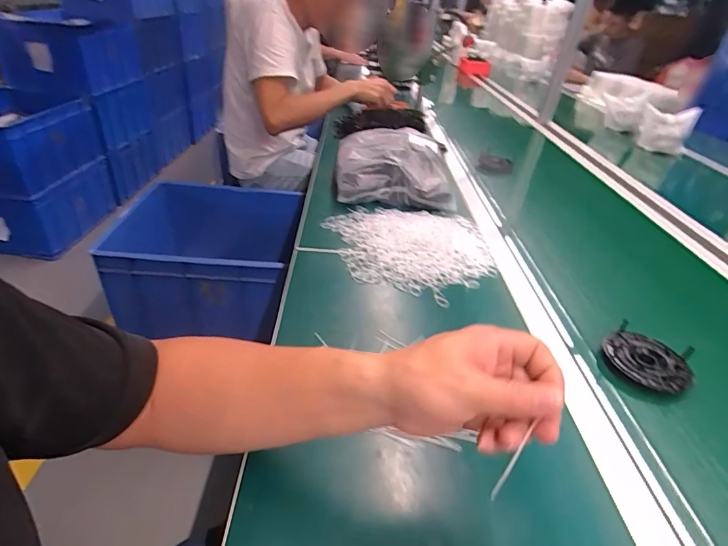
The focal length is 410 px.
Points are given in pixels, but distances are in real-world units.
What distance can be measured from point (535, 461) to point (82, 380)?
38.4cm

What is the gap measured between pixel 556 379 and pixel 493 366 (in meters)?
0.041

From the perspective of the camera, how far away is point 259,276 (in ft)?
3.080

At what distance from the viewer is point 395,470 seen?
0.388 m

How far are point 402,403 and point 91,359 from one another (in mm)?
220

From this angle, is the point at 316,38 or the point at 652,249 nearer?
the point at 652,249

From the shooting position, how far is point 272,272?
932 mm

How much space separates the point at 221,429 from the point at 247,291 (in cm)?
65.5

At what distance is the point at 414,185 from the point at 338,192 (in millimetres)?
155

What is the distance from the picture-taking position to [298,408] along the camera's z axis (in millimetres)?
311

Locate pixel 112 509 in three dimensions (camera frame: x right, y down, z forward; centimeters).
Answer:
(-35.5, 33.5, 58.2)

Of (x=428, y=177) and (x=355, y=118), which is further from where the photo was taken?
(x=355, y=118)

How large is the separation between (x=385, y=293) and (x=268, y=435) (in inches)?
12.83

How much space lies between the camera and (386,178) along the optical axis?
0.827m

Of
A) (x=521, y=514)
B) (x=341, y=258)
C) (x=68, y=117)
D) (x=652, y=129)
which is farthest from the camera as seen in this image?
(x=68, y=117)

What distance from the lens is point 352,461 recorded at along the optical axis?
392 millimetres

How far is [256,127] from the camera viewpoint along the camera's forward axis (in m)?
1.253

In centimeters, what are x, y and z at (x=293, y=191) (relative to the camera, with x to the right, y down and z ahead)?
(-21.2, -24.6, 123.8)

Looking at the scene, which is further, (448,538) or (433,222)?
(433,222)

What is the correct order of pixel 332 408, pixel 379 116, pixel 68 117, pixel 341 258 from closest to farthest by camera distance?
pixel 332 408 → pixel 341 258 → pixel 379 116 → pixel 68 117

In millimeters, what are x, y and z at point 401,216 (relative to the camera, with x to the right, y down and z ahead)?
(72, -109, 790)

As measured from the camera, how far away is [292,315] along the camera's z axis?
23.91 inches

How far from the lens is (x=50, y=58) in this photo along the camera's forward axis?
1.662 meters
